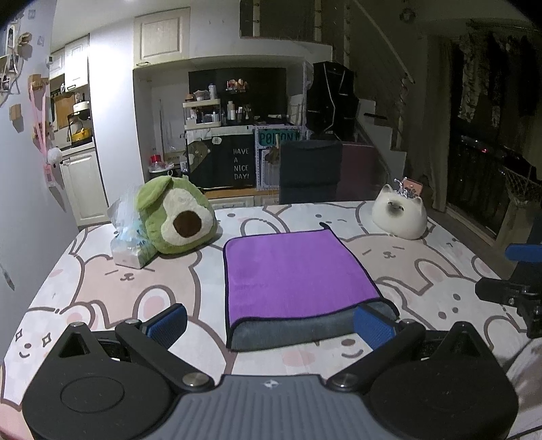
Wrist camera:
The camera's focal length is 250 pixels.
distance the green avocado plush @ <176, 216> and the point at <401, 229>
58.3 cm.
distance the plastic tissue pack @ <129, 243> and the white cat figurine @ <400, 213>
68.4 cm.
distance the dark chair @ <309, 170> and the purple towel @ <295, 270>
100.1 cm.
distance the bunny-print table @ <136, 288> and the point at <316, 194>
122.6 cm.
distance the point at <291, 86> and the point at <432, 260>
224.8 cm.
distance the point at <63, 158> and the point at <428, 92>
411.2 cm.
